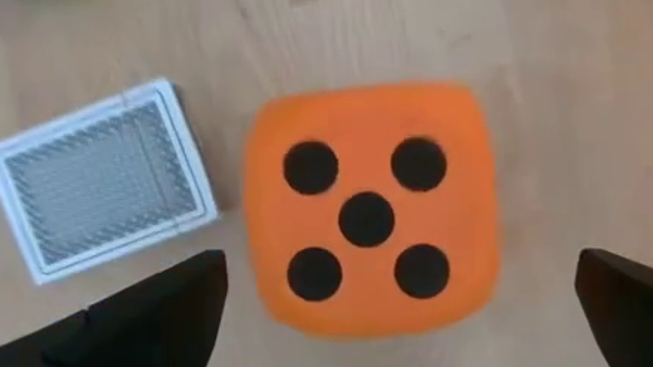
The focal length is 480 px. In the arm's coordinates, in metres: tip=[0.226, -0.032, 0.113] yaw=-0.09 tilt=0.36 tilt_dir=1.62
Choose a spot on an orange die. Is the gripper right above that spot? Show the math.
Orange die: pixel (373, 206)
Spot straight below the gripper: (395, 246)
Error right in the image ≈ -0.006 m
Error up in the image ≈ 0.012 m
Image right, in the arm's axes = (cos(yaw), sin(yaw)) = (cos(-0.09), sin(-0.09)) = (0.996, -0.090)
Image up, in the arm's axes = (-sin(yaw), cos(yaw)) = (0.090, 0.996)
Move = error right * image right + error up * image up = -0.006 * (0.996, -0.090) + 0.012 * (0.090, 0.996) = (-0.005, 0.012) m
Target = tip + move = (0.226, -0.032) + (-0.005, 0.012) = (0.221, -0.020) m
Length of the move = sqrt((-0.005)^2 + 0.012^2) = 0.013 m
Lined up (within 0.02 m)? 0.013 < 0.02, so yes
